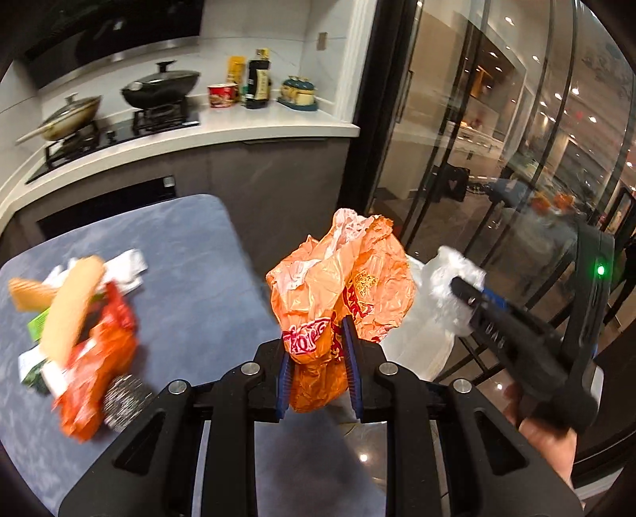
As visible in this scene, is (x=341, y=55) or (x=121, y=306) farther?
(x=341, y=55)

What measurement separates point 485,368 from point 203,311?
744 mm

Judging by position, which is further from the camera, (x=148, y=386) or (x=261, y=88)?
(x=261, y=88)

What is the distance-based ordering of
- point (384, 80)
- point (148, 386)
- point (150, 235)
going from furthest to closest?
point (384, 80)
point (150, 235)
point (148, 386)

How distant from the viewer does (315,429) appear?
20.8 centimetres

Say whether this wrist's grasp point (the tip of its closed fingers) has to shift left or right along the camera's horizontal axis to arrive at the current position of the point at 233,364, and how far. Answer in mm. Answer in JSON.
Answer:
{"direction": "left", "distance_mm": 96}

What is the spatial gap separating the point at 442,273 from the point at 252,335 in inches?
8.75

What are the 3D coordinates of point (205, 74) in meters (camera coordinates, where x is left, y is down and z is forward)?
(0.532, -0.864, 0.815)

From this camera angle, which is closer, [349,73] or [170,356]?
[170,356]

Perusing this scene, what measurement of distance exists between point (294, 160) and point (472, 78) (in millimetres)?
627

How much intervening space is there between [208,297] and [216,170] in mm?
537

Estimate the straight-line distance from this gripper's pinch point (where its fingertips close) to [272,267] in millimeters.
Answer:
1012

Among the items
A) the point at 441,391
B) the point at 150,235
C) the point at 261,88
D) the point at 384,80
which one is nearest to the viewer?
the point at 441,391

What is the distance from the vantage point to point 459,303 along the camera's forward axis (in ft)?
0.638

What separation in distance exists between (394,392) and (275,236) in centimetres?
96.2

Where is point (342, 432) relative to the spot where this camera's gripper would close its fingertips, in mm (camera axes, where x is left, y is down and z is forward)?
(-25, 151, 82)

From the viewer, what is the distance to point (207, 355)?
0.244 meters

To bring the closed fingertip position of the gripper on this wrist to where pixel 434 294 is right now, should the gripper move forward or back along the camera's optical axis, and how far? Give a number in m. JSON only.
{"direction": "forward", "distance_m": 0.078}

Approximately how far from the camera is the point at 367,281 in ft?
0.489

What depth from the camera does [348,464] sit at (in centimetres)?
18.3

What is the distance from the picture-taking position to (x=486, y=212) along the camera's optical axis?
508mm

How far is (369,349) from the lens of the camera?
92mm

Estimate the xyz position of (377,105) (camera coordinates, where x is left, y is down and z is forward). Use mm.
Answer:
(-203, -531, 720)

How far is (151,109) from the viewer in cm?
63.3

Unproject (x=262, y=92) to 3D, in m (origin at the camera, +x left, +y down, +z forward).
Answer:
(0.228, -0.667, 0.801)

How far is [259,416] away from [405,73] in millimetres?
852

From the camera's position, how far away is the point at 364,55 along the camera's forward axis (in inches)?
25.21
